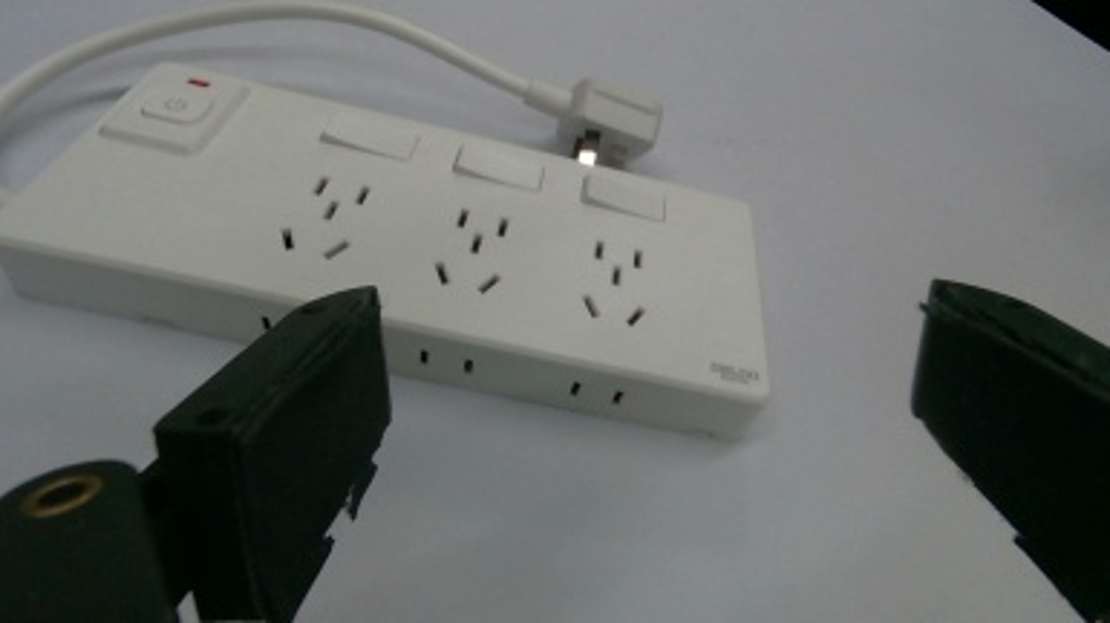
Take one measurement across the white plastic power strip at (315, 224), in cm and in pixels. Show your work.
Real size ~ 21.2 cm
Opposite edges: (46, 168), (760, 318)
Size in the image = sqrt((760 - 46)**2 + (318 - 168)**2) = 730 px
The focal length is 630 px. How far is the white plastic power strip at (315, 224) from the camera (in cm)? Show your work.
Distance = focal length * real size / size in the image = 630 * 21.2 / 730 = 18.3 cm
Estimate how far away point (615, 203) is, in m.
0.214
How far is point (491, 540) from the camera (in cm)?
16.1
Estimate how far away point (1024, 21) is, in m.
0.507
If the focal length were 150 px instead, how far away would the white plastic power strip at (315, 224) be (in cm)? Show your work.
Distance = focal length * real size / size in the image = 150 * 21.2 / 730 = 4.4 cm
